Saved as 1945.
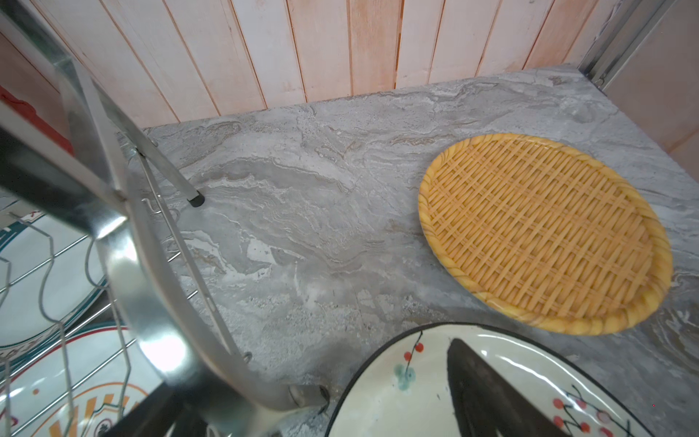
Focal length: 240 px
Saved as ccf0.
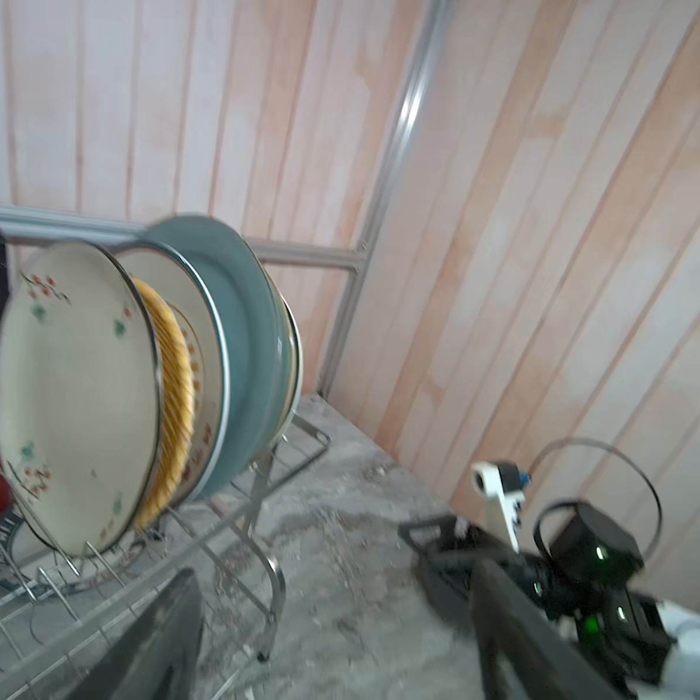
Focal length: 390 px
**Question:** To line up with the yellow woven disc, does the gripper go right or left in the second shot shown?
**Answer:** left

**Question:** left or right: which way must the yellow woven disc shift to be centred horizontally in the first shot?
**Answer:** left

